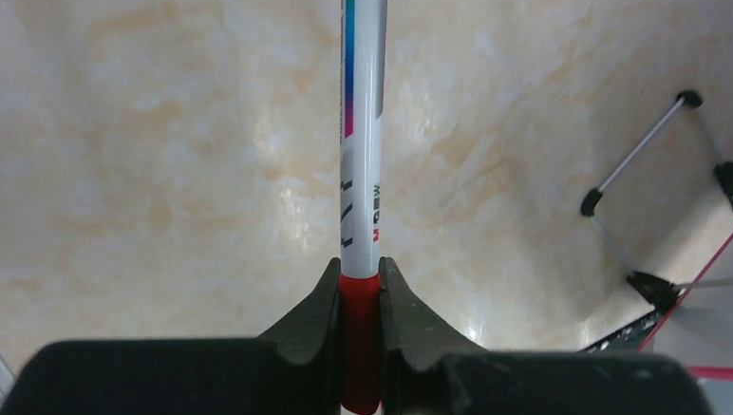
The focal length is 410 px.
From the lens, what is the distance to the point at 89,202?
238mm

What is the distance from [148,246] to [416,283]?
0.193m

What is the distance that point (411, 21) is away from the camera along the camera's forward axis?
11.01 inches

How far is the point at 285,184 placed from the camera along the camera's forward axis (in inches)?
10.80

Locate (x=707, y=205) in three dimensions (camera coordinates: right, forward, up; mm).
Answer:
(355, 424, 2)

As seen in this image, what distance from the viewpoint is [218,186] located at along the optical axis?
0.260m

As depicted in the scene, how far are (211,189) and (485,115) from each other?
205 mm

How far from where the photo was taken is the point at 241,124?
25.7cm

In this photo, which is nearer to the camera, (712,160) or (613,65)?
(613,65)

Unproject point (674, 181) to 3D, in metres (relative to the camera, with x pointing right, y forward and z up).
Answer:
(0.301, 0.400, 0.025)

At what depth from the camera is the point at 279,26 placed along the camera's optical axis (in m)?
0.253

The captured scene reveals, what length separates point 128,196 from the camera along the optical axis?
244 mm

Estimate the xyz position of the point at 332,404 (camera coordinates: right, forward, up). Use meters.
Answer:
(-0.006, 0.078, -0.038)

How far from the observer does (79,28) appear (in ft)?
0.719

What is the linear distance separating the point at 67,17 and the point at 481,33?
25.8 cm

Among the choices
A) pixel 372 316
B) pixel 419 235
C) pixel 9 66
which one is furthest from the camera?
pixel 419 235

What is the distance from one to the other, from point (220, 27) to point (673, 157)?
0.413 meters

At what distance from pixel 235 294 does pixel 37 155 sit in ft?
0.459

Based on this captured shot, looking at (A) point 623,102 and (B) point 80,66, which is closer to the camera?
(B) point 80,66

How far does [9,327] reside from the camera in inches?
9.34

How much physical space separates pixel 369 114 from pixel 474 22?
240mm

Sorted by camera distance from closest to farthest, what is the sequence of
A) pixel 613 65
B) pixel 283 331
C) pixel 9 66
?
pixel 283 331 → pixel 9 66 → pixel 613 65

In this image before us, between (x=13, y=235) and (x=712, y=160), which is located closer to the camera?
(x=13, y=235)
